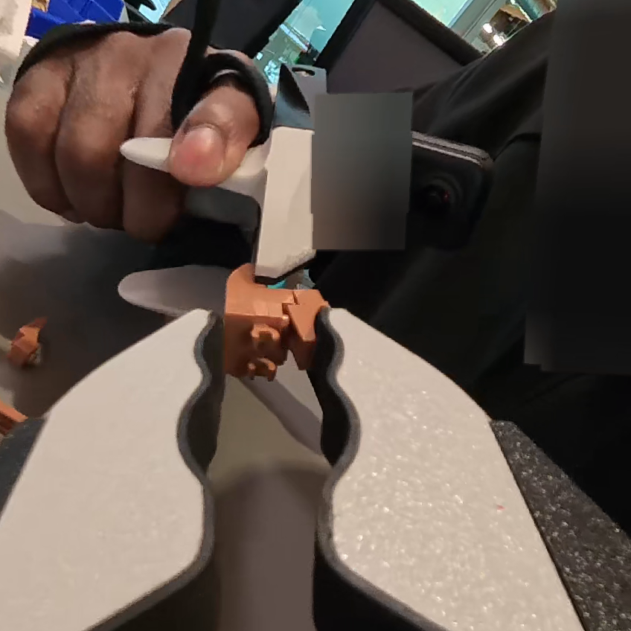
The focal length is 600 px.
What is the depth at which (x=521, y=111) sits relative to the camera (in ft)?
1.227

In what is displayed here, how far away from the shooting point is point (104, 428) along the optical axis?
3.45 inches

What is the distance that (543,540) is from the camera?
7.4cm

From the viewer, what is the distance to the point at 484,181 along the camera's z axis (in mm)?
271

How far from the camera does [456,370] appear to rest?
1.053 ft

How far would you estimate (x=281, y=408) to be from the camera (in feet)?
1.092

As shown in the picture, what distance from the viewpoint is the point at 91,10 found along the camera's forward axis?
81.6 centimetres

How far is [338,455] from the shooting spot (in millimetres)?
102

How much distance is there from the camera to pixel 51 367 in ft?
0.740

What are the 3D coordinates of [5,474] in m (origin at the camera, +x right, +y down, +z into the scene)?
(-0.043, 0.022, 0.078)
